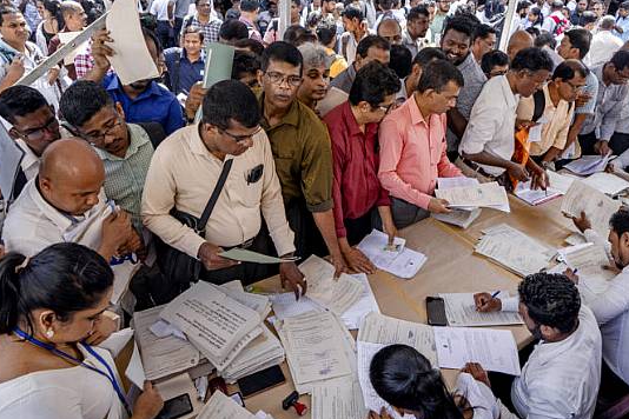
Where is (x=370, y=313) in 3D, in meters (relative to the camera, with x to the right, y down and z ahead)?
(0.27, 0.50, 2.13)

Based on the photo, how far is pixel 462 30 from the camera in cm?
371

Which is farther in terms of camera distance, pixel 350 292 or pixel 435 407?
pixel 350 292

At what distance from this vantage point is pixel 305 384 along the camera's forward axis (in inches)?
71.5

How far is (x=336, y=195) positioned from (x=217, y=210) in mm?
666

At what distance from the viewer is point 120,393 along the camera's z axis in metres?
1.54

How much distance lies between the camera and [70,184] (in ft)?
5.61

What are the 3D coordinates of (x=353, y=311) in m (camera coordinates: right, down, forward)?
(0.20, 0.49, 2.16)

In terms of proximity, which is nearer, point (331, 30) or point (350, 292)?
point (350, 292)

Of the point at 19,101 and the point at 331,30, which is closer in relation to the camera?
the point at 19,101

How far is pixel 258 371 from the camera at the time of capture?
1.86 meters

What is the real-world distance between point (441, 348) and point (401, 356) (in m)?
0.52

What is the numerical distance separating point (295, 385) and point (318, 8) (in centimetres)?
840

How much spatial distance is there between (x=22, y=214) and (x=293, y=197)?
4.23 feet

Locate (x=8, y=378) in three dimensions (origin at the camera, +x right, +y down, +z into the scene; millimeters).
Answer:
(-752, 419, 1193)

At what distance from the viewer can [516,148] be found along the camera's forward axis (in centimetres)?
340

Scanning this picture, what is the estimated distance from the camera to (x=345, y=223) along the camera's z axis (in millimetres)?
2844

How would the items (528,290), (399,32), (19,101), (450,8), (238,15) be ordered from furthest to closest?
(450,8) > (238,15) > (399,32) > (19,101) > (528,290)

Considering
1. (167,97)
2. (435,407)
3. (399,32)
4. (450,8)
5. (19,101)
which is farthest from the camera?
(450,8)

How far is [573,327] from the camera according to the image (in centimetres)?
176

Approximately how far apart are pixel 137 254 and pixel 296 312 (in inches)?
31.5

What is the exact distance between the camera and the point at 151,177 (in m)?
2.13

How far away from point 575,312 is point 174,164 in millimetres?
1842
